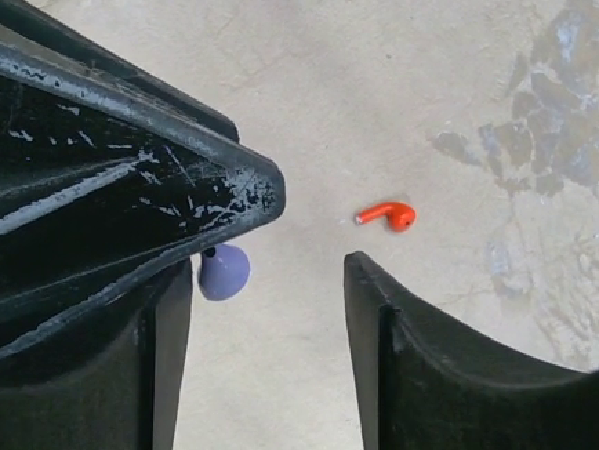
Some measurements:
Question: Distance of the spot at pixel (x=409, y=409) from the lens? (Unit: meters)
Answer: 0.081 m

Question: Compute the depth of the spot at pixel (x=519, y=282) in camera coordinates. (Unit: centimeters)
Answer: 34.2 cm

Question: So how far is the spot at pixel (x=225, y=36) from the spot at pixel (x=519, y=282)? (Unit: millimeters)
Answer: 229 mm

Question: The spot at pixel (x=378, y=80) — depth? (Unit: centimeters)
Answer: 28.4 cm

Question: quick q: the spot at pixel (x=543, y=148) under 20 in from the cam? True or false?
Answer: true

